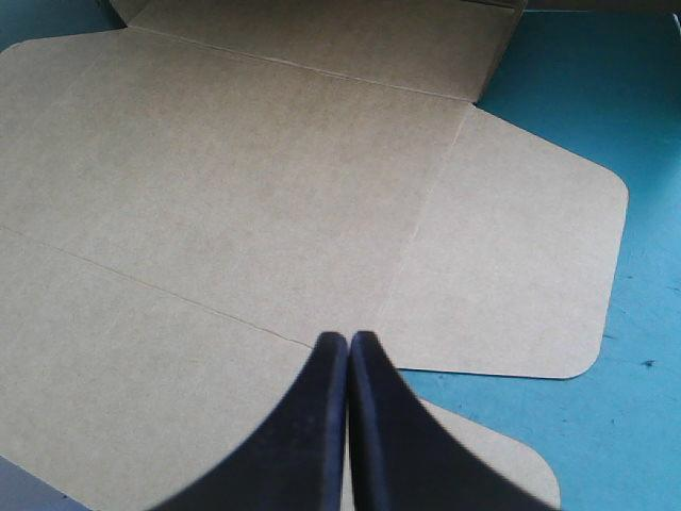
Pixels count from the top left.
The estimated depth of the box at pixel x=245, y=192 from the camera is thirty-one centimetres.
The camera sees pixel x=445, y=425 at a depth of twenty-three centimetres.
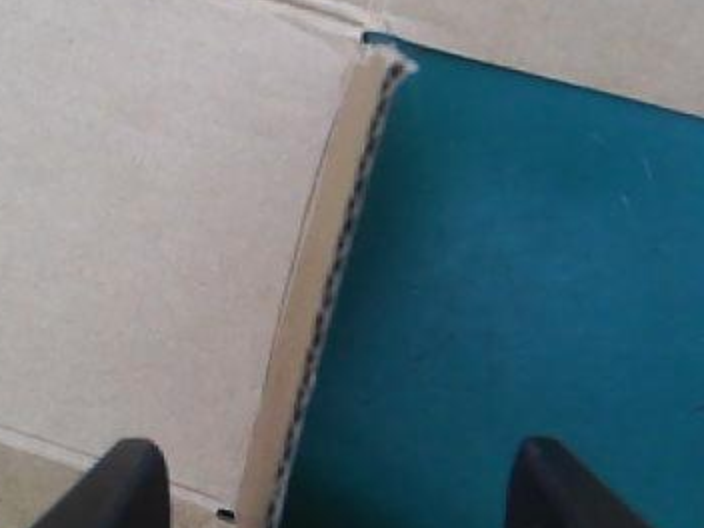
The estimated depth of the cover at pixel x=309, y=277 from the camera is twenty centimetres.
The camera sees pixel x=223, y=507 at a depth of twenty-two centimetres.
